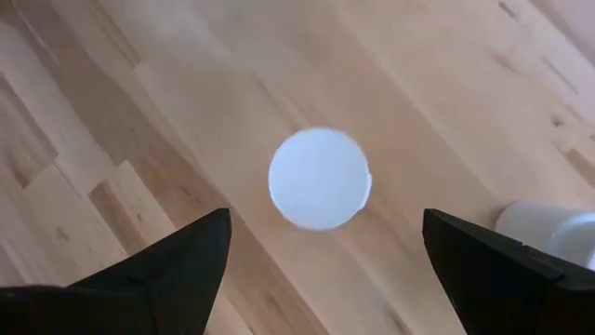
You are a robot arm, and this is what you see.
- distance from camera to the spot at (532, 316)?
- 0.063 m
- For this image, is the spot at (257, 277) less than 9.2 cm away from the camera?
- no
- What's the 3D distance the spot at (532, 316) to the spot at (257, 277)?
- 0.169 m
